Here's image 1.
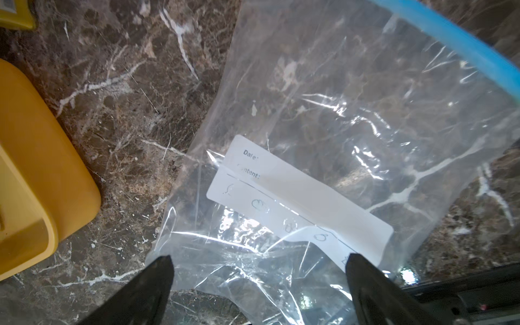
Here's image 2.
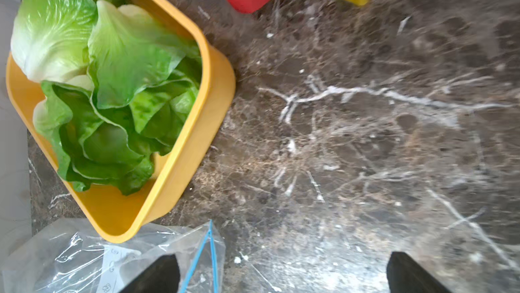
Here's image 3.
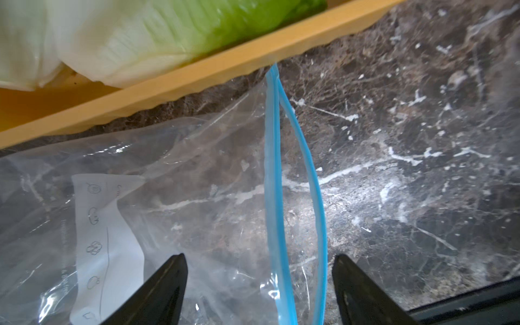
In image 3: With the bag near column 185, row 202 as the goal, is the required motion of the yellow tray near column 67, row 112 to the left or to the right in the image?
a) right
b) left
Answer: a
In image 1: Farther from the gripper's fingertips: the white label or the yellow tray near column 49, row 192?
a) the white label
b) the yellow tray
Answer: b
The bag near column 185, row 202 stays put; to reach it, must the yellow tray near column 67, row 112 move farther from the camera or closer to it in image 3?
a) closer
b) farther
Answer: b
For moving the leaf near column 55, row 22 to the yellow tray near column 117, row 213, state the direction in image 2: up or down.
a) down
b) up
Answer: a
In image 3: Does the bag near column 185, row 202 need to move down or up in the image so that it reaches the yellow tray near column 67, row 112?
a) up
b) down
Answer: a
